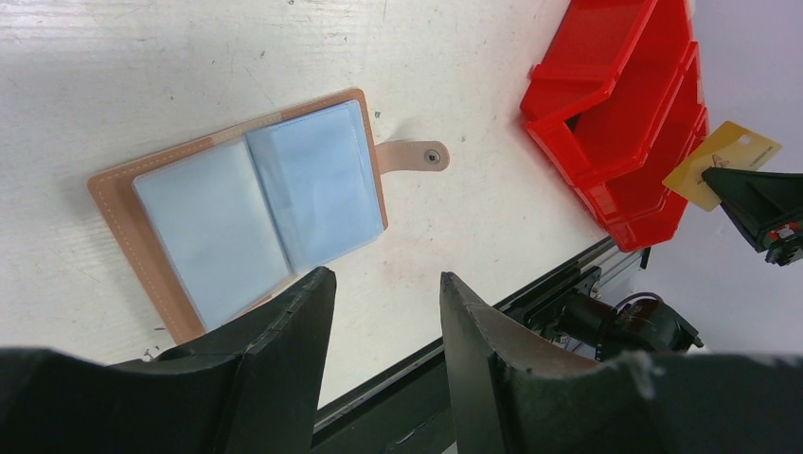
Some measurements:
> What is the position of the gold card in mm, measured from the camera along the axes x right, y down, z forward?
325, -81, 392
